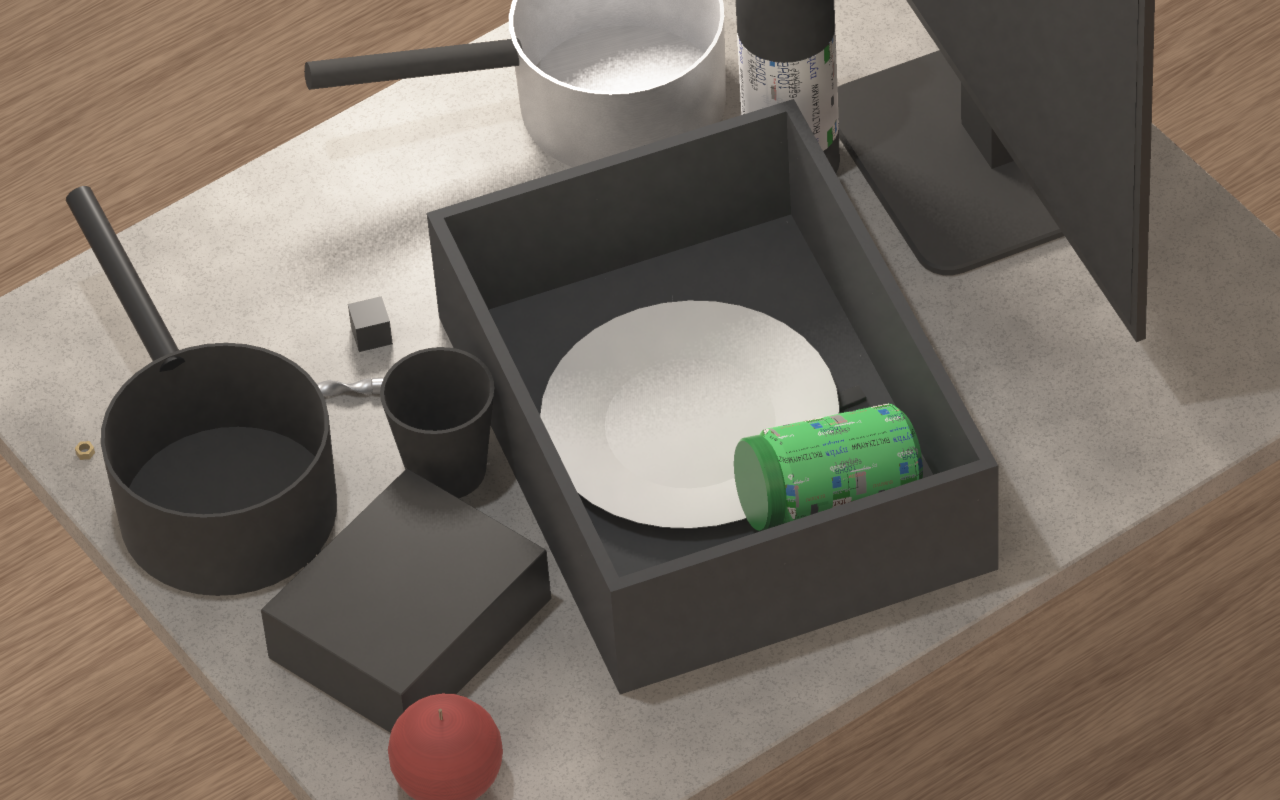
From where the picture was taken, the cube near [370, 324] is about 4.26 meters away.
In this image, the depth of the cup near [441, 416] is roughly 4.20 meters.
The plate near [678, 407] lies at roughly 4.22 meters from the camera.
